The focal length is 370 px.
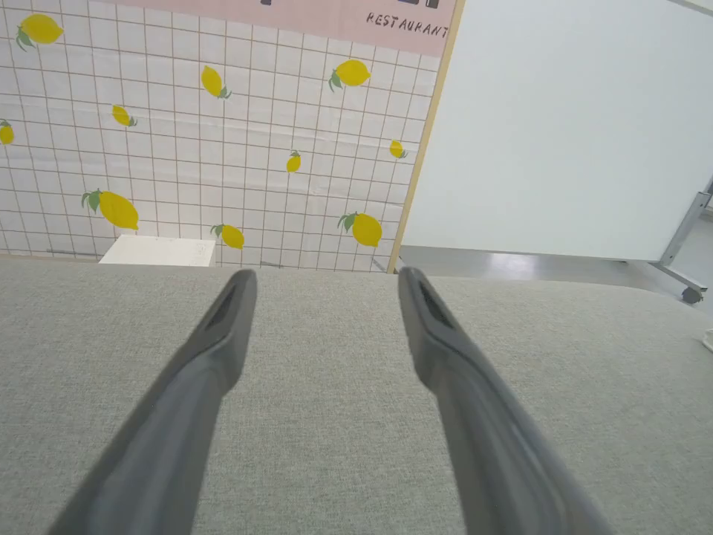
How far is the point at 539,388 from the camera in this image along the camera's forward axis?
307 mm

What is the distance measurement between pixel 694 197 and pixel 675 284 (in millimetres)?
338

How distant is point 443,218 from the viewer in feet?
3.863

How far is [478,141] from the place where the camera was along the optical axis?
3.511ft

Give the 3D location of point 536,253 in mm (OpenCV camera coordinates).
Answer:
(625, -50, 1344)

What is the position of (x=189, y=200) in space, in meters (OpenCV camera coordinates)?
(-0.390, -0.158, 0.808)

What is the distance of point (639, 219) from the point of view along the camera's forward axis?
4.482ft

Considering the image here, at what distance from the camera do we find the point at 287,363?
0.899ft

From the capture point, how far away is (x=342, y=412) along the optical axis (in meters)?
0.247

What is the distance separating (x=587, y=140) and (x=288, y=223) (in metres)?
0.943

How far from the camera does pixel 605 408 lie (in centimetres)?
30.3

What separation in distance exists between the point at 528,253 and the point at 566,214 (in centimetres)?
17.3

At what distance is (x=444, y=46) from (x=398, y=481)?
82.2cm

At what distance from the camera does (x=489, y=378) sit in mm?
78

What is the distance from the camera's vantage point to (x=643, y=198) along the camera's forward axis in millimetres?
1317

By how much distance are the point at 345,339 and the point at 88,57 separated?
0.750 m

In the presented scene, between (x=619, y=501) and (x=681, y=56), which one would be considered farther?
(x=681, y=56)

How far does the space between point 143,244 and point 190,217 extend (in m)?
0.126

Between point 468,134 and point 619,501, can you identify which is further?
point 468,134

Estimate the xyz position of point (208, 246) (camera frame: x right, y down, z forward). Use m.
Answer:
(-0.359, -0.052, 0.845)

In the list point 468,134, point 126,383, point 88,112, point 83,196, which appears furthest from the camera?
point 468,134

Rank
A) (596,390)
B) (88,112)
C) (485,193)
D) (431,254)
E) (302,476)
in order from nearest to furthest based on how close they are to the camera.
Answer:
(302,476), (596,390), (88,112), (485,193), (431,254)

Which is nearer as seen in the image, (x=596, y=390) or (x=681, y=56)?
(x=596, y=390)
